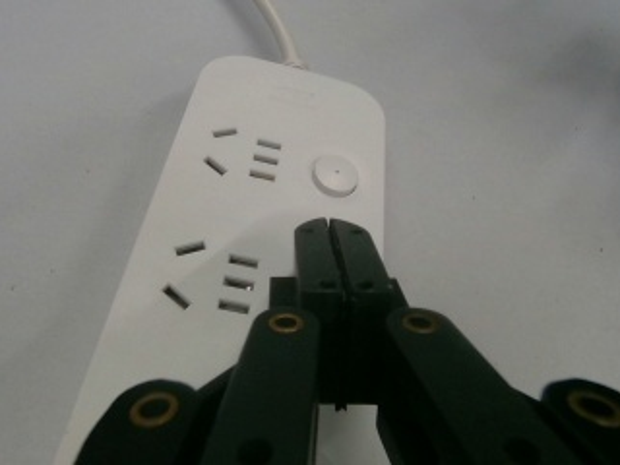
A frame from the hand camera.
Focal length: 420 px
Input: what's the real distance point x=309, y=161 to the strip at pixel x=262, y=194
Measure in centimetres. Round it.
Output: 2
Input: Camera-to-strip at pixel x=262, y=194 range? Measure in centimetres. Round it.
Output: 12
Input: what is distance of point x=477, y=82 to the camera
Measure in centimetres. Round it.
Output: 23
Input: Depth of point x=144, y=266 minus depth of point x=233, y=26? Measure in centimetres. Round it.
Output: -10
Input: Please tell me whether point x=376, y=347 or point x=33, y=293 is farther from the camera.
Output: point x=33, y=293
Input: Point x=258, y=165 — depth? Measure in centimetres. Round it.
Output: 13
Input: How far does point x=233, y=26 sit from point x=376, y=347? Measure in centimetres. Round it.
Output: 18
